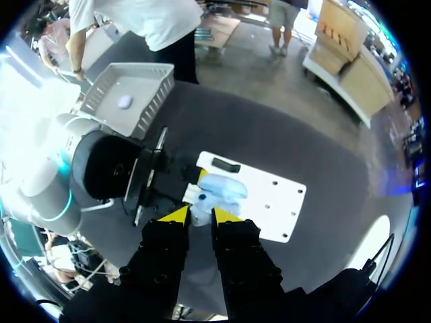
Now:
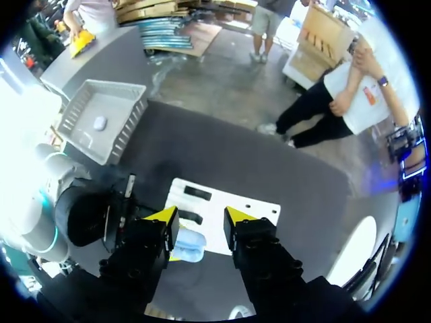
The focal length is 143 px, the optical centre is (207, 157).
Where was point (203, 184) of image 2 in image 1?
[230, 158]
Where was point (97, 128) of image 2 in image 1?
[122, 107]
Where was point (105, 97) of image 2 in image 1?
[130, 79]
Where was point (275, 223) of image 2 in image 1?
[301, 205]
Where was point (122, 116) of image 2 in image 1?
[149, 92]
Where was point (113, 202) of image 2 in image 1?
[141, 155]
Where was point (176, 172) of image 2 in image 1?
[204, 146]
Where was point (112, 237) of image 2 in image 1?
[134, 195]
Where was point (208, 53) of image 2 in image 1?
[228, 45]
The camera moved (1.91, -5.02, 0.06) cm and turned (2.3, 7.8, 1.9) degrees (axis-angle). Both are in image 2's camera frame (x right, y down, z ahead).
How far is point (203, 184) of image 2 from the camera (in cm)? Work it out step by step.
In image 1: (230, 158)
Lens distortion: small
Without the rotation = (230, 158) rotated by (-2.3, -7.8, -1.9) degrees = (210, 163)
Parallax in y = 163 - 184 = -21 px
Pixels from centre = 163 - 157 = 6 px
Depth = (focal length * move down - pixels from centre * move ahead) / parallax = (143 * (-5.02) - 6 * 0.06) / (-21) = (-717.86 - 0.36) / (-21) = -718.22 / (-21) = 34.2 cm
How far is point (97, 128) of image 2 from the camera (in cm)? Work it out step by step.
In image 1: (122, 107)
Lens distortion: too large to triangulate
Depth by eye: about 36.3 cm
